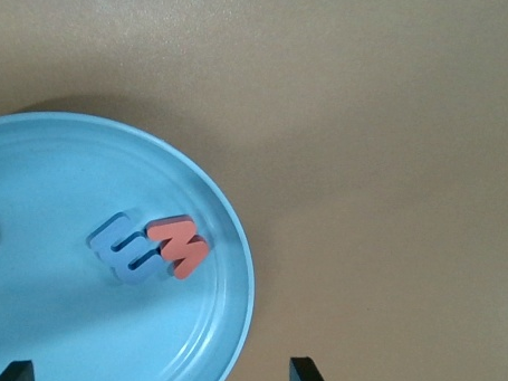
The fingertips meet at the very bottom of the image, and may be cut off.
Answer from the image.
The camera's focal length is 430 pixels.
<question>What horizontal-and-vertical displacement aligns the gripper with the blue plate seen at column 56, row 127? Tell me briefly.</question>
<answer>4.9 cm to the left and 9.1 cm up.</answer>
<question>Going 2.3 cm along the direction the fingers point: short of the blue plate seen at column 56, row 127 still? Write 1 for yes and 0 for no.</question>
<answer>1</answer>
